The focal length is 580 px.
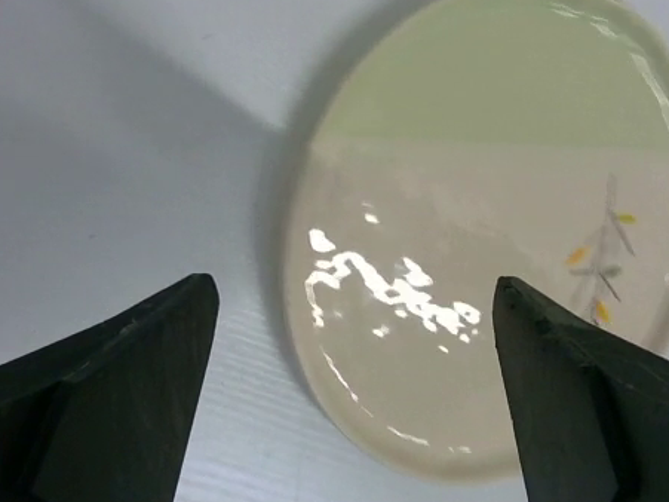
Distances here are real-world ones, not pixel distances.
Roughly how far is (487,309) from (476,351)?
0.018 m

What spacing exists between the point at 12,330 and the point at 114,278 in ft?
0.113

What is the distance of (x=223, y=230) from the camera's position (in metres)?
0.206

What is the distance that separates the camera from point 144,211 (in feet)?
0.645

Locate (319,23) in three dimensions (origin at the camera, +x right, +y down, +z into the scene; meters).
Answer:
(-0.005, -0.080, 0.201)

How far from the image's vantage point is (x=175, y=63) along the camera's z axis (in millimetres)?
190

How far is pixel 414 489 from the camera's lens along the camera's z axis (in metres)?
0.257

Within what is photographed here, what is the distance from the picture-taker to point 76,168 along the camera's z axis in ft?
0.615

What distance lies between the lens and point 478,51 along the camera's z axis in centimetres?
21.0

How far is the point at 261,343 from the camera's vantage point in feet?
0.719

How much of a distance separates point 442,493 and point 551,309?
179mm

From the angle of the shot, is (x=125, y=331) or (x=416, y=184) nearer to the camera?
(x=125, y=331)

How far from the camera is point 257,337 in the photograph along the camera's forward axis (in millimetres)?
218

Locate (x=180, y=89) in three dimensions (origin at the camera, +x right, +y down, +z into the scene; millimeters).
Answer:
(-51, -53, 192)

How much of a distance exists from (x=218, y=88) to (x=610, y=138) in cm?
16.3

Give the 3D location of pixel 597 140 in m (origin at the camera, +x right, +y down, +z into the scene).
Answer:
(0.111, -0.047, 0.236)

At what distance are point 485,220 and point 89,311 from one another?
0.483ft

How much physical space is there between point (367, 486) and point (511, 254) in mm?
114

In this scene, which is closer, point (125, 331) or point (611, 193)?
point (125, 331)

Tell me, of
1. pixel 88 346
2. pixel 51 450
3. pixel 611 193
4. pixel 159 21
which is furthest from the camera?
pixel 611 193

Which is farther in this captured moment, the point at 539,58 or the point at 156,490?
the point at 539,58

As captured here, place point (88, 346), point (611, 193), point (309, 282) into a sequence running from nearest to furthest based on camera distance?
point (88, 346)
point (309, 282)
point (611, 193)

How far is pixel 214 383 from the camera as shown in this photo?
0.711 feet
